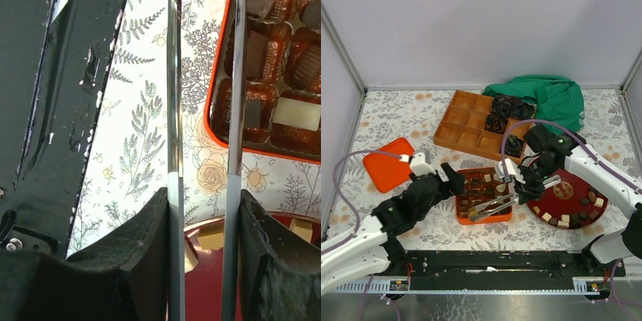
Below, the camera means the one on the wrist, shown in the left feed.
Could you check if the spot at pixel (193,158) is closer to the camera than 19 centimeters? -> No.
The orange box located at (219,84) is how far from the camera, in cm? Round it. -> 27 centimeters.
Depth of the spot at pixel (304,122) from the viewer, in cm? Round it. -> 24 centimeters.
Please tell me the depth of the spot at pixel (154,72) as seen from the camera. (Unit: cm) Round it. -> 29 centimeters.
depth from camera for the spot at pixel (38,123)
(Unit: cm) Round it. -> 32 centimeters.
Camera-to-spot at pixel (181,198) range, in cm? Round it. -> 12 centimeters.
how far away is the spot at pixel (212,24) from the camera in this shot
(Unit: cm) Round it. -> 27 centimeters.
